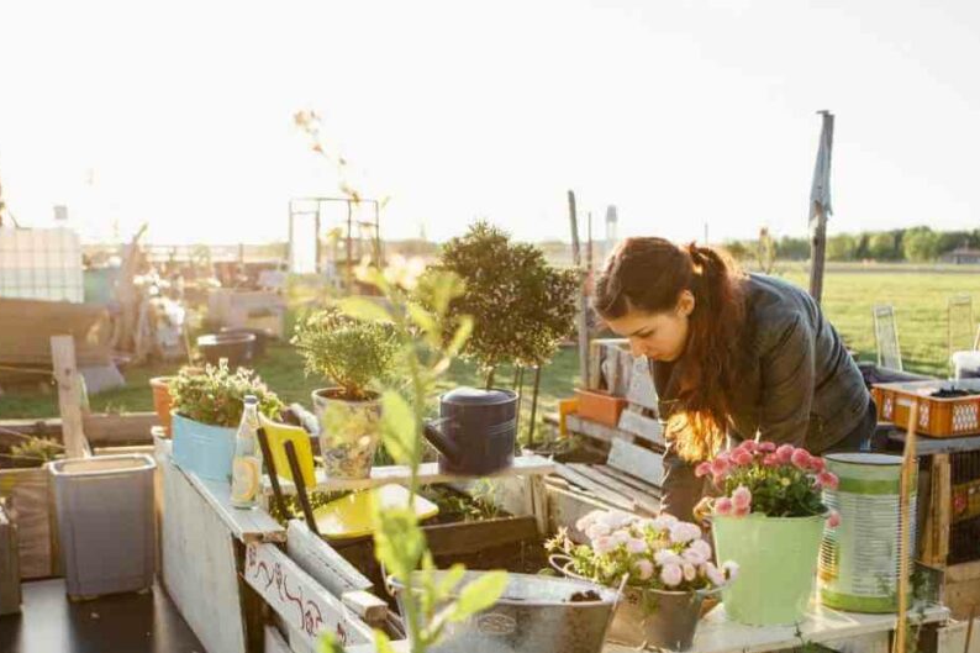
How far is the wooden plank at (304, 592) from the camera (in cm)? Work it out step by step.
Edge pixels: (249, 545), (364, 644)
True size ≈ 33.6 cm
Apparent size = √((364 − 249)² + (644 − 545)²) = 152 px
Focal length ≈ 1150 px
Distance = focal length × true size / apparent size = 1150 × 33.6 / 152 = 254.2 cm
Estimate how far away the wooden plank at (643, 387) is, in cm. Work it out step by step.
Edge pixels: (641, 357), (641, 407)
True size ≈ 27.7 cm
Apparent size = 407 − 357 = 50 px
Distance = focal length × true size / apparent size = 1150 × 27.7 / 50 = 637.1 cm
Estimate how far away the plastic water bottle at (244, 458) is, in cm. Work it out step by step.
Edge pixels: (251, 394), (244, 508)
True size ≈ 30.9 cm
Apparent size = √((251 − 244)² + (508 − 394)²) = 114 px
Distance = focal length × true size / apparent size = 1150 × 30.9 / 114 = 311.7 cm
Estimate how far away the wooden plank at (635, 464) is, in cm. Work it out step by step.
Edge pixels: (609, 449), (663, 472)
True size ≈ 29.8 cm
Apparent size = √((663 − 609)² + (472 − 449)²) = 59 px
Distance = focal length × true size / apparent size = 1150 × 29.8 / 59 = 580.8 cm
